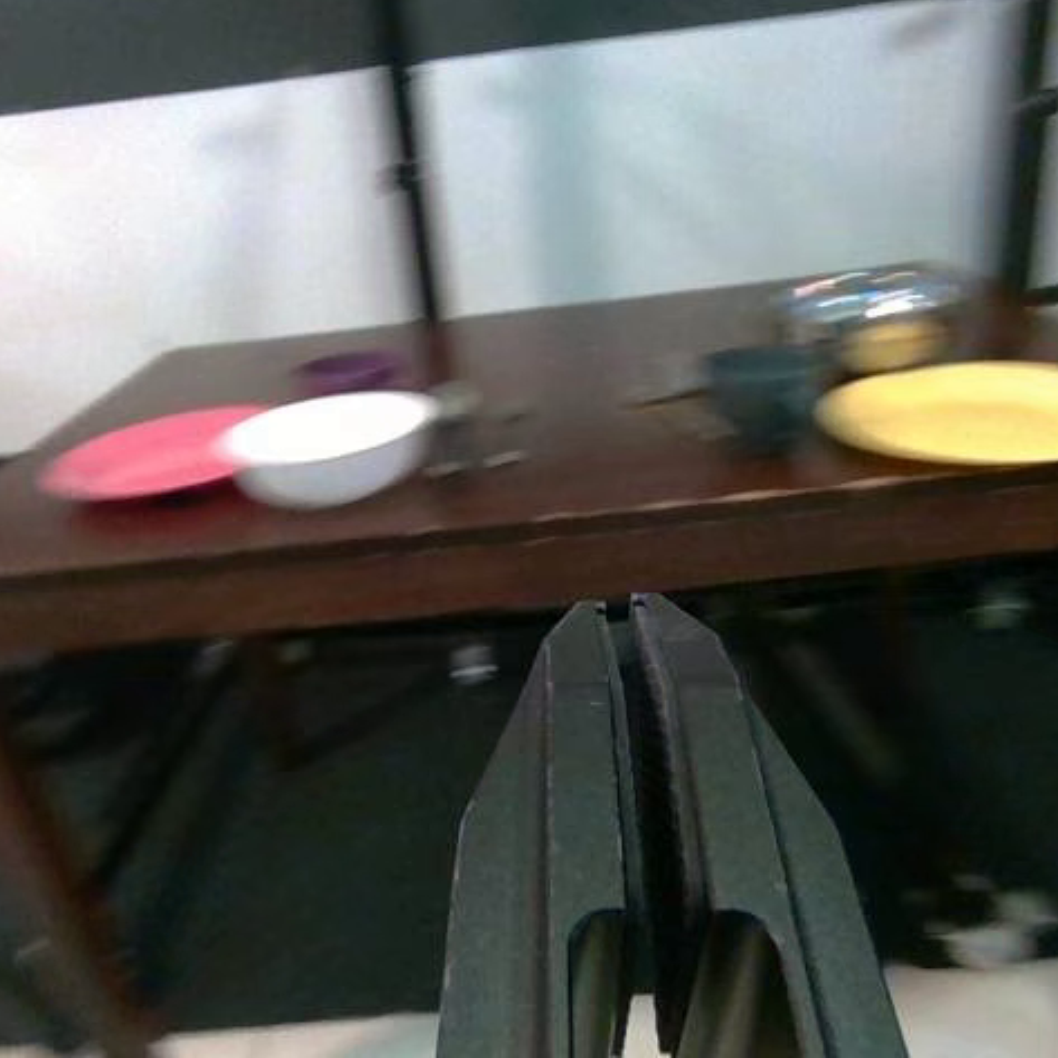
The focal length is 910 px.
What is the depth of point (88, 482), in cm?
70.6
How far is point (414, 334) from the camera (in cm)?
108.0
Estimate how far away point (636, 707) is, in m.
0.08
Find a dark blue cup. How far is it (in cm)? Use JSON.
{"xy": [775, 408], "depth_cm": 60.6}
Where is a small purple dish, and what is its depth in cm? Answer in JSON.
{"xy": [352, 365], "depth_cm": 76.7}
